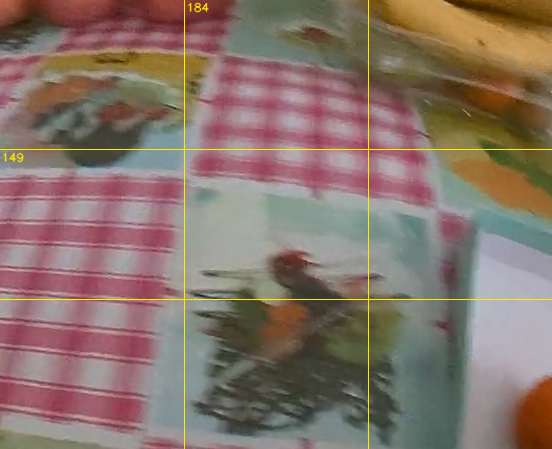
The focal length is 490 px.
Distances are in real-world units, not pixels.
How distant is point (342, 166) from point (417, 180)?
0.041 m
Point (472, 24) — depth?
0.261 m
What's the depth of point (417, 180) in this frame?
0.251 m
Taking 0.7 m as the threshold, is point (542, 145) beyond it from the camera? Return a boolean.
false
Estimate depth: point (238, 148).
0.253 m
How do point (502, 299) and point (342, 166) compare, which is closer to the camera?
point (502, 299)
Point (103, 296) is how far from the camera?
0.196 m
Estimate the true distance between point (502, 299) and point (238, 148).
0.152 m
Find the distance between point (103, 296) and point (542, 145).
0.295 m
